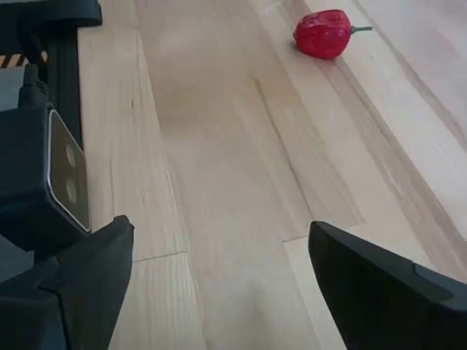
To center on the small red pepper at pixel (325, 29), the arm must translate right.
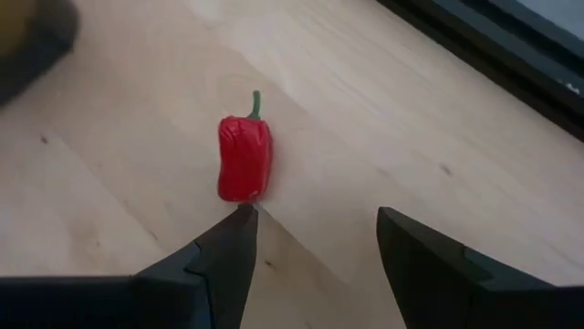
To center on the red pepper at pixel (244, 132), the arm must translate left.
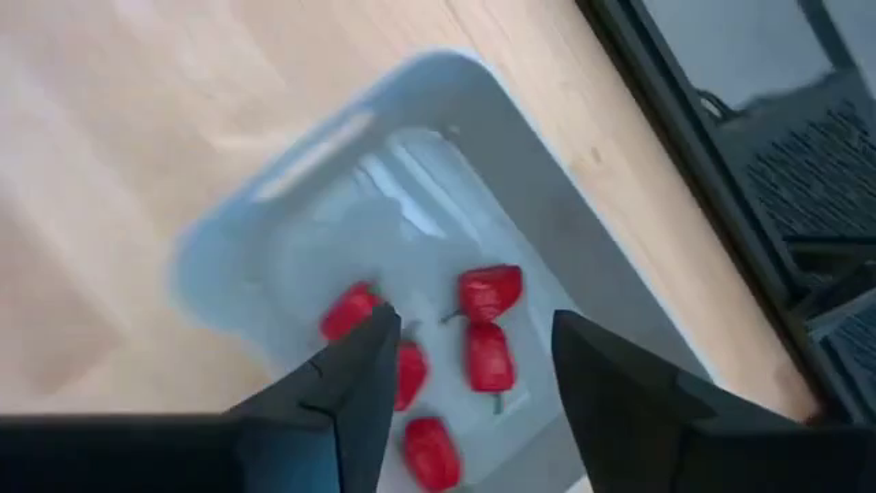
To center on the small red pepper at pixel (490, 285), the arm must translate right.
